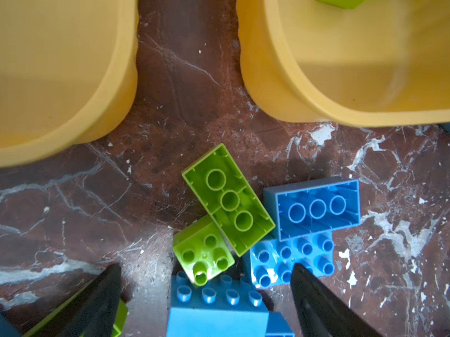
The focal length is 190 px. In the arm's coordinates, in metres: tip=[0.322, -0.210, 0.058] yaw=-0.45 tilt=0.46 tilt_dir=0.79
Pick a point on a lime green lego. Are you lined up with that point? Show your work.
Lime green lego: at (199, 247)
Spot straight below the gripper: (196, 249)
Gap right in the picture ≈ 0.002 m
Gap up in the picture ≈ 0.001 m
Picture right, in the arm's axes = (cos(yaw), sin(yaw)) = (cos(-0.45), sin(-0.45)) = (0.900, -0.435)
Picture up, in the arm's axes = (-sin(yaw), cos(yaw)) = (0.435, 0.900)
Move = gap right · picture right + gap up · picture up = 0.002 · (0.900, -0.435) + 0.001 · (0.435, 0.900) = (0.002, 0.000) m
New position = tip + move = (0.322, -0.210) + (0.002, 0.000) = (0.324, -0.210) m
Length of the move = √(0.002² + 0.000²) = 0.002 m
Lined up (within 0.02 m)? 0.002 < 0.02, so yes
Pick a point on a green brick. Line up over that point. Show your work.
Green brick: at (215, 178)
Spot straight below the gripper: (196, 249)
Gap right in the picture ≈ 0.012 m
Gap up in the picture ≈ 0.044 m
Picture right, in the arm's axes = (cos(yaw), sin(yaw)) = (cos(-0.45), sin(-0.45)) = (0.900, -0.435)
Picture up, in the arm's axes = (-sin(yaw), cos(yaw)) = (0.435, 0.900)
Move = gap right · picture right + gap up · picture up = 0.012 · (0.900, -0.435) + 0.044 · (0.435, 0.900) = (0.030, 0.034) m
New position = tip + move = (0.322, -0.210) + (0.030, 0.034) = (0.352, -0.176) m
Length of the move = √(0.030² + 0.034²) = 0.045 m
Lined up before moving (within 0.02 m)? 0.045 ≥ 0.02, so no
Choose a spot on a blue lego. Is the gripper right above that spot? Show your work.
Blue lego: at (271, 259)
Spot straight below the gripper: (196, 249)
Gap right in the picture ≈ 0.053 m
Gap up in the picture ≈ -0.010 m
Picture right, in the arm's axes = (cos(yaw), sin(yaw)) = (cos(-0.45), sin(-0.45)) = (0.900, -0.435)
Picture up, in the arm's axes = (-sin(yaw), cos(yaw)) = (0.435, 0.900)
Move = gap right · picture right + gap up · picture up = 0.053 · (0.900, -0.435) + (-0.010) · (0.435, 0.900) = (0.043, -0.032) m
New position = tip + move = (0.322, -0.210) + (0.043, -0.032) = (0.365, -0.242) m
Length of the move = √(0.043² + (-0.032)²) = 0.054 m
Lined up (within 0.02 m)? 0.054 ≥ 0.02, so no
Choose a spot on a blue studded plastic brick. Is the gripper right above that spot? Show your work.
Blue studded plastic brick: at (312, 206)
Spot straight below the gripper: (196, 249)
Gap right in the picture ≈ 0.085 m
Gap up in the picture ≈ 0.023 m
Picture right, in the arm's axes = (cos(yaw), sin(yaw)) = (cos(-0.45), sin(-0.45)) = (0.900, -0.435)
Picture up, in the arm's axes = (-sin(yaw), cos(yaw)) = (0.435, 0.900)
Move = gap right · picture right + gap up · picture up = 0.085 · (0.900, -0.435) + 0.023 · (0.435, 0.900) = (0.087, -0.016) m
New position = tip + move = (0.322, -0.210) + (0.087, -0.016) = (0.409, -0.226) m
Length of the move = √(0.087² + (-0.016)²) = 0.088 m
Lined up (within 0.02 m)? 0.088 ≥ 0.02, so no
